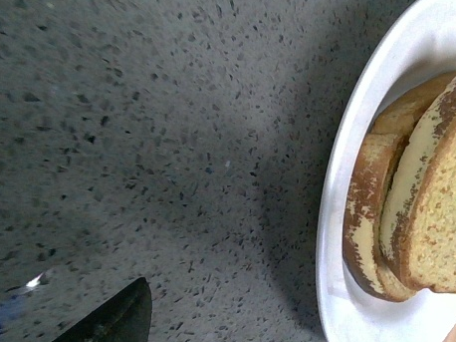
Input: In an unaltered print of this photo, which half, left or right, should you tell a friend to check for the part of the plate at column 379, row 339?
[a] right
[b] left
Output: [a]
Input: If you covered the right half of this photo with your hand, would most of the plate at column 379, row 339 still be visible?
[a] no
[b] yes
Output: [a]
